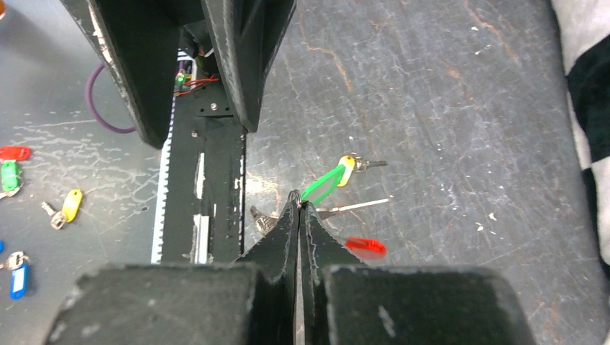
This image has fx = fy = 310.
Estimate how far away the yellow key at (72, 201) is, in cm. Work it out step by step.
Real size ≈ 4.9 cm
Edges: (66, 221), (77, 189)
Size in pixels = √((77 - 66)² + (221 - 189)²) = 34 px
Depth = focal length × real size / size in pixels = 310 × 4.9 / 34 = 44.7 cm
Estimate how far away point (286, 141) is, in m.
0.48
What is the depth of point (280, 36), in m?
0.15
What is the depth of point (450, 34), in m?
0.51
